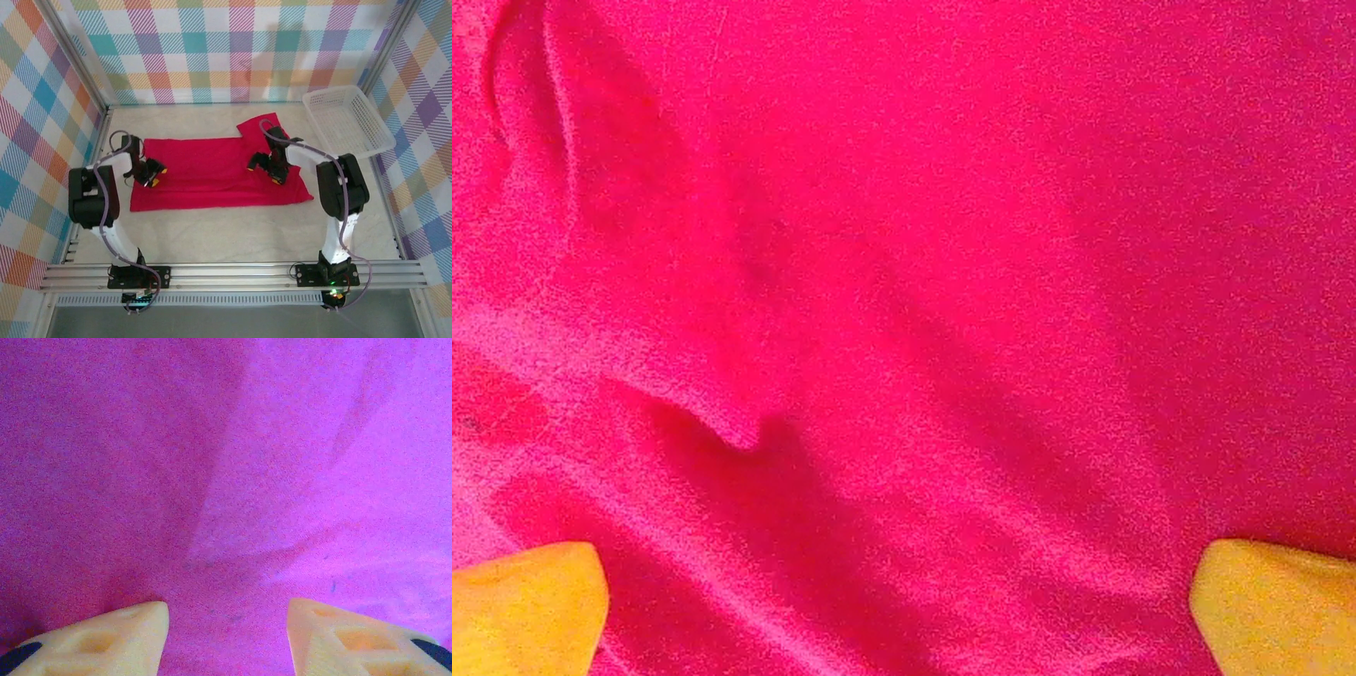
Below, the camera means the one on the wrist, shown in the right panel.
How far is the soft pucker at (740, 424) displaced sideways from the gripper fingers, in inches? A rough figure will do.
1 inch left
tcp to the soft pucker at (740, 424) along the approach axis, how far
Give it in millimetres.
18 millimetres
